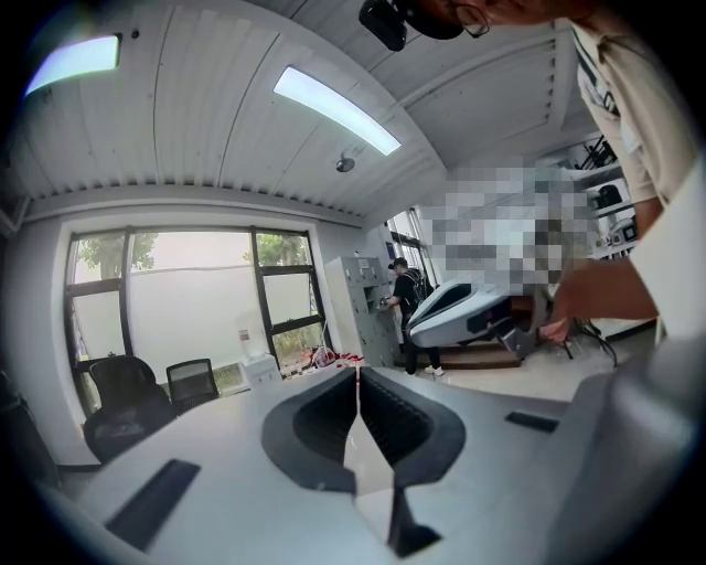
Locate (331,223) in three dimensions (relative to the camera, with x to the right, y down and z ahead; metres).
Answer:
(-0.441, -1.127, 2.982)

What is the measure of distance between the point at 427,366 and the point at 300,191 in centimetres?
322.6

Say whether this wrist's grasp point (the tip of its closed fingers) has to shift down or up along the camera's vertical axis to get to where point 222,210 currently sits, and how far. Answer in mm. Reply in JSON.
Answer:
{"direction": "up", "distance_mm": 991}

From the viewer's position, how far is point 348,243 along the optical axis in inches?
124.14

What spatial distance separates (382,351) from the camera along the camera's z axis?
248.8 cm

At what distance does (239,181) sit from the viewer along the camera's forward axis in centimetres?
164.1

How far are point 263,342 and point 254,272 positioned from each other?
1.083 meters

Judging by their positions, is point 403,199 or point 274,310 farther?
point 403,199

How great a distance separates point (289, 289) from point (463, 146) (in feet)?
11.182

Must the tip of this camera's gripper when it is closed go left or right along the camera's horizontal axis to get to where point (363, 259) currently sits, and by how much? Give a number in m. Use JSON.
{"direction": "right", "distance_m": 0.130}

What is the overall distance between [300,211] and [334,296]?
1.441 meters

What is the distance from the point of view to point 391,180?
95.24 inches

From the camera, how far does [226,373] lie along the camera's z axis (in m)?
1.633

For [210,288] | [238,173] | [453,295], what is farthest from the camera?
[210,288]

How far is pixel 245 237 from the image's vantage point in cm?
218.2

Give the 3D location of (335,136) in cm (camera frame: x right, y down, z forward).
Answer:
(-20.6, -159.1, 143.1)

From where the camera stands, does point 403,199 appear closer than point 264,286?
No

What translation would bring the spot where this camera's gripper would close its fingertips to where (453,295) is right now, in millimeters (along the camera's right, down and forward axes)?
(113, -39, 75)

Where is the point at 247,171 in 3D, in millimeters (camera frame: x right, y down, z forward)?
(-1279, -1335, 1544)

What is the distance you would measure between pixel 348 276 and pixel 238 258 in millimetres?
1606

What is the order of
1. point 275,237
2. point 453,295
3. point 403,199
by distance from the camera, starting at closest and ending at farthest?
point 453,295
point 275,237
point 403,199

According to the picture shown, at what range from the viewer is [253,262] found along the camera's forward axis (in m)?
2.150

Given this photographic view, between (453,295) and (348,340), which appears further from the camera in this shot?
(348,340)

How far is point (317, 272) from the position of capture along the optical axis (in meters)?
2.769

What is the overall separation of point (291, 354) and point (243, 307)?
97.3 cm

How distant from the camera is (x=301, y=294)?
2639 millimetres

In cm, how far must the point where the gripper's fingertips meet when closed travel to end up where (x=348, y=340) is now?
242.0
